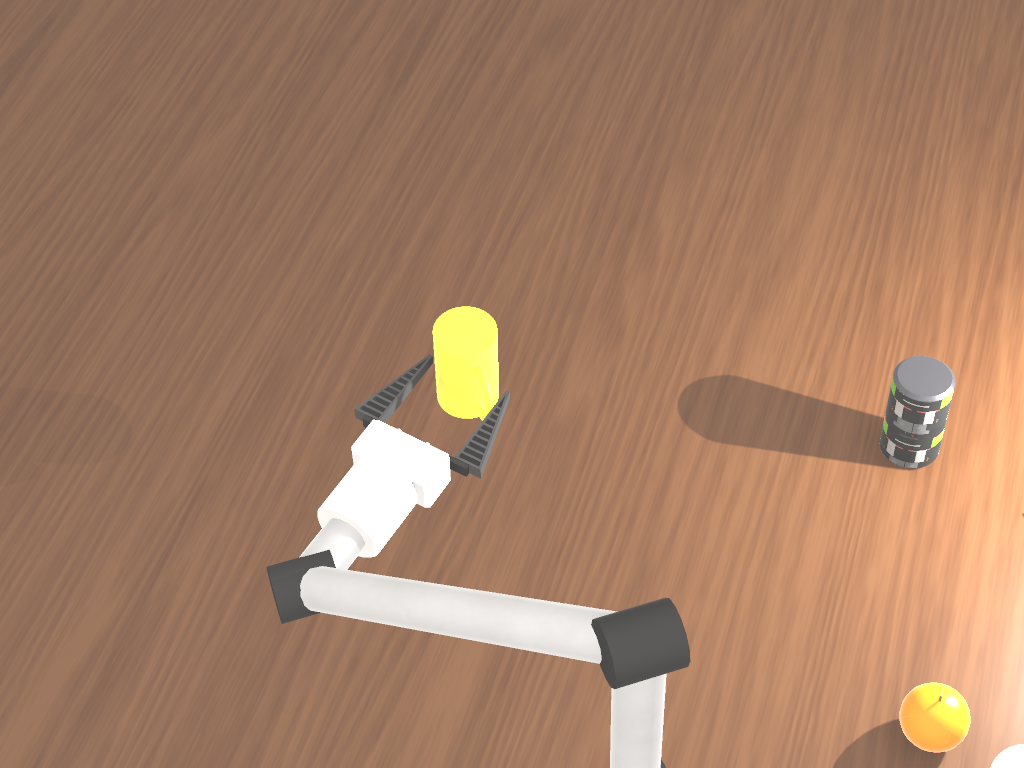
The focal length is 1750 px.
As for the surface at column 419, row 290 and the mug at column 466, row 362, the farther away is the surface at column 419, row 290.
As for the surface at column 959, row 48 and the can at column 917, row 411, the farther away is the surface at column 959, row 48.
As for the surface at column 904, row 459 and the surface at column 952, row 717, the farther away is the surface at column 904, row 459.
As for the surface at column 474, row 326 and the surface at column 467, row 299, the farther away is the surface at column 467, row 299.
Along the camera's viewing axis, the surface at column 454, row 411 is 1.87 metres out.
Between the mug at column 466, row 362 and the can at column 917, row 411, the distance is 0.49 metres.
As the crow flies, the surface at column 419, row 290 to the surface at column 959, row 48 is 0.86 metres.
